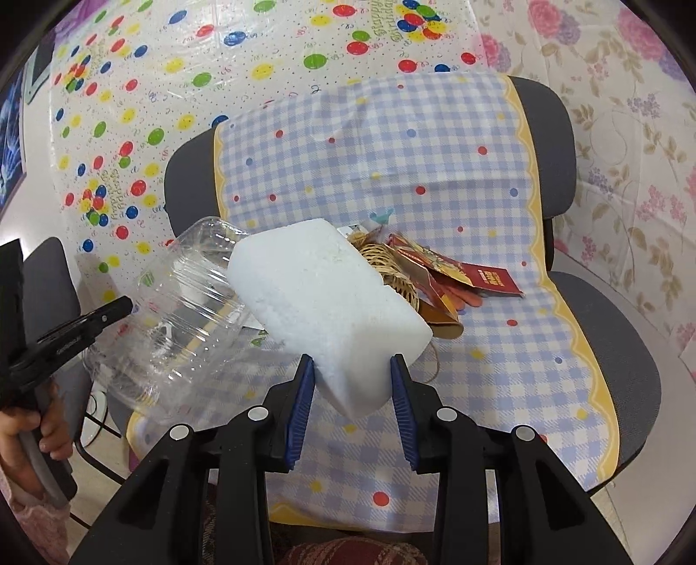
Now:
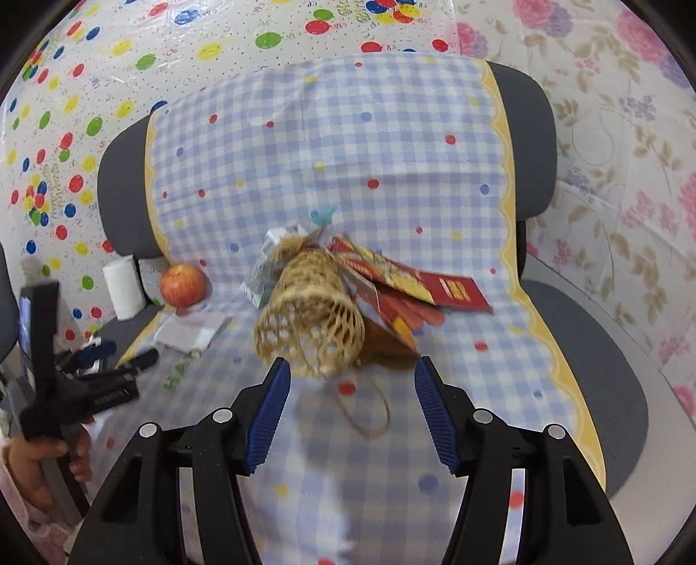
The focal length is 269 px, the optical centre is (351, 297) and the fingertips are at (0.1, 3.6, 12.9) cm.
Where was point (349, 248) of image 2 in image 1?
[403, 243]
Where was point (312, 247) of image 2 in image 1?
[372, 243]
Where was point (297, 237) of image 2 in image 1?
[361, 234]
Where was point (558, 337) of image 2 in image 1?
[579, 317]
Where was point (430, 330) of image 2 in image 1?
[471, 310]
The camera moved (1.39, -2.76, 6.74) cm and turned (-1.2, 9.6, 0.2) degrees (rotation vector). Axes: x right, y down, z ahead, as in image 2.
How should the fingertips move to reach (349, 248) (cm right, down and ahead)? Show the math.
Same point in image 1: (403, 243)
Lens distortion: too large to triangulate
Estimated depth ≈ 30.8 cm
Right of the camera = (x − centre x) × depth / focal length = (349 − 351) × 30.8 / 269 = -0.2 cm
Down from the camera = (y − centre y) × depth / focal length = (248 − 297) × 30.8 / 269 = -5.6 cm
Offset = (right, down, depth) − fingertips = (-0.2, -5.6, 30.8) − (0.1, 3.6, 12.9) = (-0.3, -9.2, 17.9) cm
Between the fingers? no
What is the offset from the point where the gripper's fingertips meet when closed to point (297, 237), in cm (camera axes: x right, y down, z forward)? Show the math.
Same point in image 1: (361, 234)
Lens distortion: too large to triangulate
Estimated depth ≈ 28.7 cm
Right of the camera ≈ -5.9 cm
Down from the camera ≈ -6.6 cm
Offset = (right, down, depth) − fingertips = (-5.9, -6.6, 28.7) − (0.1, 3.6, 12.9) = (-6.0, -10.2, 15.8) cm
Between the fingers? no
